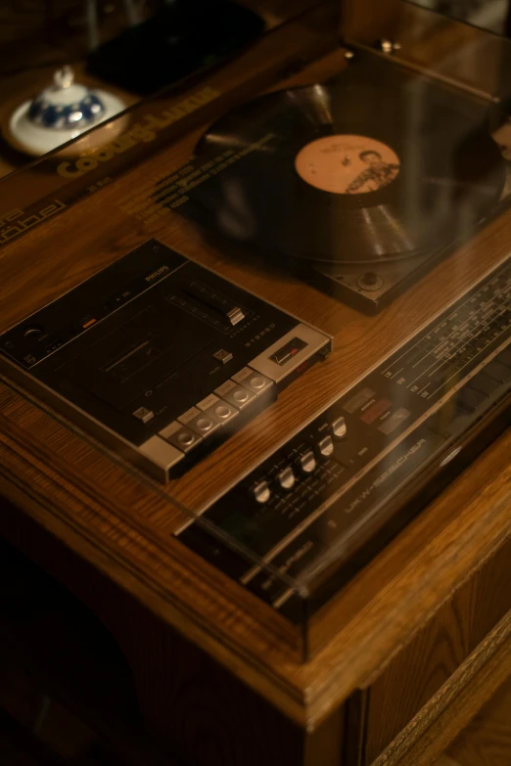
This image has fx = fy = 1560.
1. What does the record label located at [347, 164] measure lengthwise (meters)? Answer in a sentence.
I'd put the record label located at [347, 164] at 0.10 m.
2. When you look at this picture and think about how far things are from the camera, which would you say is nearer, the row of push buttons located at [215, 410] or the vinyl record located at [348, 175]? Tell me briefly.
Should be the row of push buttons.
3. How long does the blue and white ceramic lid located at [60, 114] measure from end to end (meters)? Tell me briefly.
About 0.12 m, I think.
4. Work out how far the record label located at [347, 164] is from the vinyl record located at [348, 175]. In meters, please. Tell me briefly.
Best guess: 0.02 m.
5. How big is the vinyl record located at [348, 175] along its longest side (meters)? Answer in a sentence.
It's about 0.29 m long.
